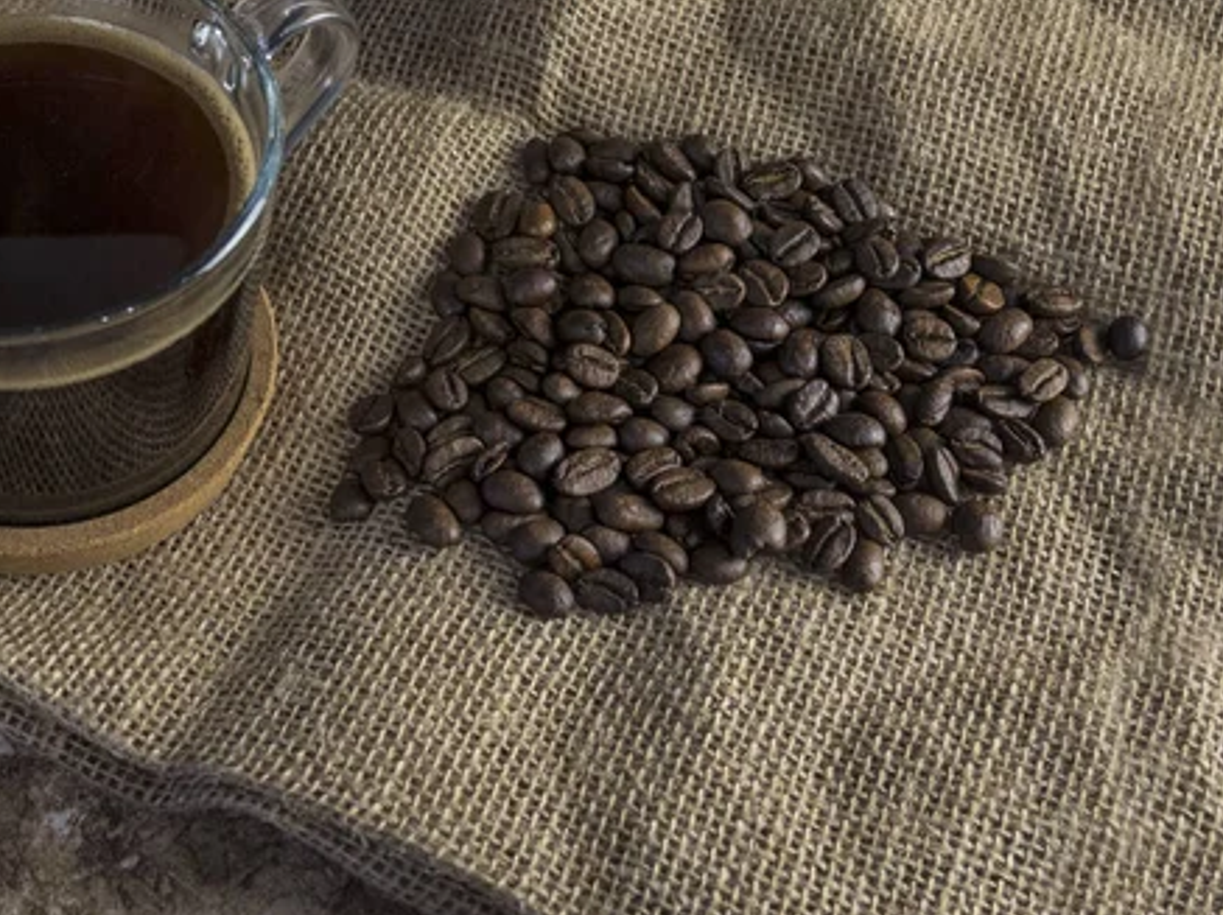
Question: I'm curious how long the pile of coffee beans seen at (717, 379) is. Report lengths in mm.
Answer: about 151 millimeters

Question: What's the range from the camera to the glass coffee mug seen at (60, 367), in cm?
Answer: about 47.6 centimeters

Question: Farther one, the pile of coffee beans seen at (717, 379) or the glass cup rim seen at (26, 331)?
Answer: the pile of coffee beans

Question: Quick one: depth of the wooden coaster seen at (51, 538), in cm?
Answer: about 52.1 centimeters

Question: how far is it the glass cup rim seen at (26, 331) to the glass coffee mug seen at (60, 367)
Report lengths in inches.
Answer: about 0.6 inches

